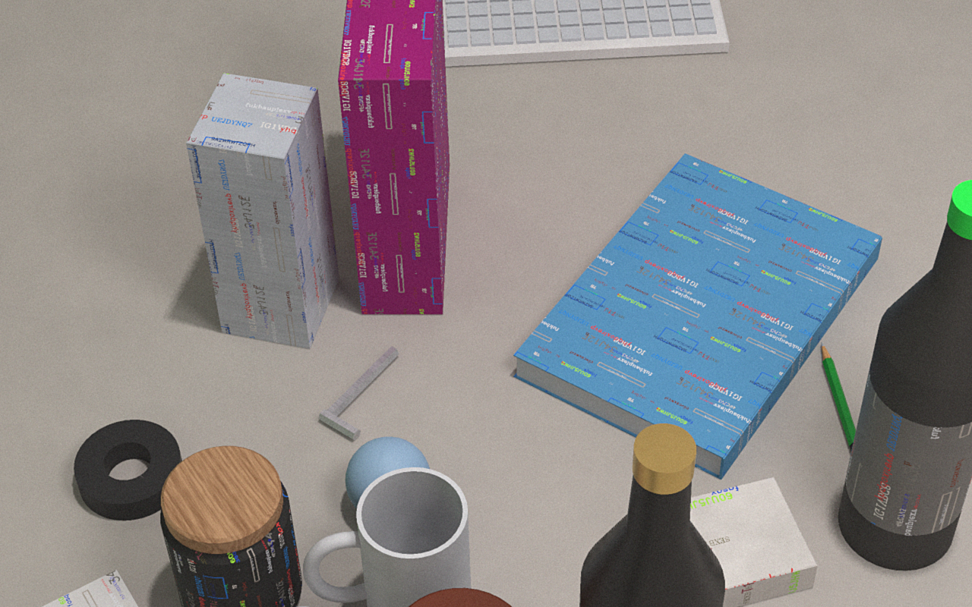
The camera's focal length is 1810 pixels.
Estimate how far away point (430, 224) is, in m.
1.257
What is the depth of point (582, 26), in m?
1.525
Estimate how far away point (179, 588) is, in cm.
112.5
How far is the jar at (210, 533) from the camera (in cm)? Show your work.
True size ≈ 7.7 cm
Opposite edges: (165, 541), (291, 520)
Size in pixels = √((291 − 165)² + (541 − 520)²) = 128 px
Depth = focal length × true size / size in pixels = 1810 × 7.7 / 128 = 108.9 cm
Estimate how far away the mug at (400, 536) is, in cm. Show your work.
True size ≈ 9.1 cm
Opposite edges: (319, 540), (468, 534)
Size in pixels = √((468 − 319)² + (540 − 534)²) = 149 px
Depth = focal length × true size / size in pixels = 1810 × 9.1 / 149 = 110.5 cm
